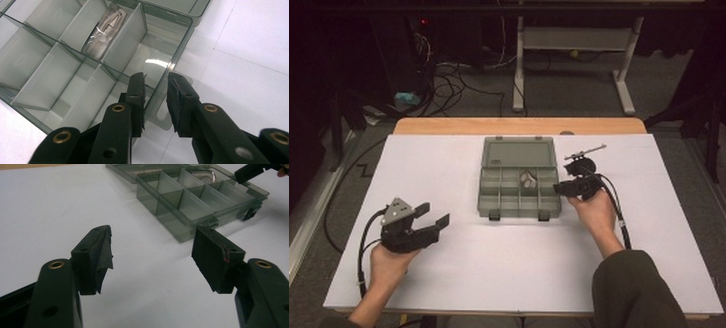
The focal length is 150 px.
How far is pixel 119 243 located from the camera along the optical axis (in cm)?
19.3

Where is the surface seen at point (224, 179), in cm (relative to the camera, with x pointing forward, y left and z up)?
(30.0, -16.3, 13.6)

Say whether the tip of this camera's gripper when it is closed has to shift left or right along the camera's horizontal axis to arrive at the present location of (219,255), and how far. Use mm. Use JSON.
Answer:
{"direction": "right", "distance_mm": 37}

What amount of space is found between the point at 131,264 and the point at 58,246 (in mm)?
92

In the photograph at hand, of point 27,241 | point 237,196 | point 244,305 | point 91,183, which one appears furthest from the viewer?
point 91,183

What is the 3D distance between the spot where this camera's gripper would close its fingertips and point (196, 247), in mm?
33

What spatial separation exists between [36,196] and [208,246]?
0.266 metres

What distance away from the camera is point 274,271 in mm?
66

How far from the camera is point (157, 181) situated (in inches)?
10.56

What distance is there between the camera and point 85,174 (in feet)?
0.985

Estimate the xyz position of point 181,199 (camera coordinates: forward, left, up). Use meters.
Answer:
(0.234, -0.057, 0.073)

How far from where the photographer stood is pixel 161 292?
157 mm

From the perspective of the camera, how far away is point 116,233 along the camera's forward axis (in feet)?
0.669

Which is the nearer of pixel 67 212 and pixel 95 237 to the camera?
pixel 95 237

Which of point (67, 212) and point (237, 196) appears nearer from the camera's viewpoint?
point (67, 212)

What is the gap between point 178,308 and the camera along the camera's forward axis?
14.8 centimetres

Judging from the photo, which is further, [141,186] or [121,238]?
[141,186]

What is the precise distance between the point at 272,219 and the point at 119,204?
11.47 inches

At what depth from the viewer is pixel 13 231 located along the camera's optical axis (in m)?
0.183

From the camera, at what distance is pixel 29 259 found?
0.531 ft

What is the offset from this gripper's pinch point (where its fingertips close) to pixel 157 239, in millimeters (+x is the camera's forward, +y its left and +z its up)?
(99, -13, 5)

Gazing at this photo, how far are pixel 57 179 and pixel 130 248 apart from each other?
0.694 feet

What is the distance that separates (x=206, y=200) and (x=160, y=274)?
0.529 feet

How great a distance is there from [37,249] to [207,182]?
286 mm

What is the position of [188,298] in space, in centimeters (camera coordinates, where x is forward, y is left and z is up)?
(15.7, -4.6, -5.5)

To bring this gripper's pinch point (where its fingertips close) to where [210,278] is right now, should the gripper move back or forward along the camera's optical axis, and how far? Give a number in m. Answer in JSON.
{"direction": "back", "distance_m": 0.017}

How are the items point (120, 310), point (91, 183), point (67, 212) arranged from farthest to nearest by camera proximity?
point (91, 183) > point (67, 212) > point (120, 310)
